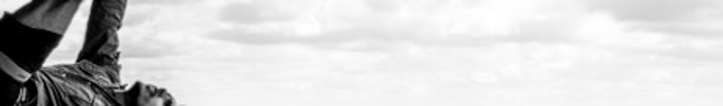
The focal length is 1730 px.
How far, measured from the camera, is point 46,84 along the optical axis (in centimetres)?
822

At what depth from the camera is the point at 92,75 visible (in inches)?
344

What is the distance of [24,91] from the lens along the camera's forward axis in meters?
7.91

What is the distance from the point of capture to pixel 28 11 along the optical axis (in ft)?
25.0

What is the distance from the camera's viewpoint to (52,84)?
8302mm

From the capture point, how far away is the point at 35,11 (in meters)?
7.63

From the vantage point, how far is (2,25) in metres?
7.61
